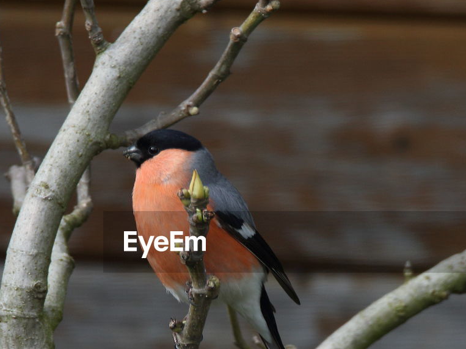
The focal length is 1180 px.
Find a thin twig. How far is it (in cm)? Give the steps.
Location: (212, 76)
Edges: (113, 148), (278, 1)
Apparent span = √((278 − 113)² + (148 − 1)²) = 221 px
Real span ≈ 10.0 cm
Depth = focal length × real span / apparent span = 1180 × 10.0 / 221 = 53.4 cm
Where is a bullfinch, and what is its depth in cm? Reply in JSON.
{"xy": [222, 237], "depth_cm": 62.5}
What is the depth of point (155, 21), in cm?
51.2
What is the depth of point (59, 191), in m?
0.47
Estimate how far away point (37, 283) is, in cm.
46.9
